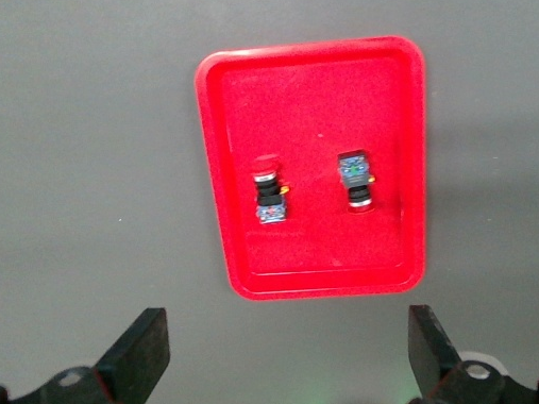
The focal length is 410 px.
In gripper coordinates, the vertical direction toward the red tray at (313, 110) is up.
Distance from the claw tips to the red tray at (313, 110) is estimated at 376 mm.
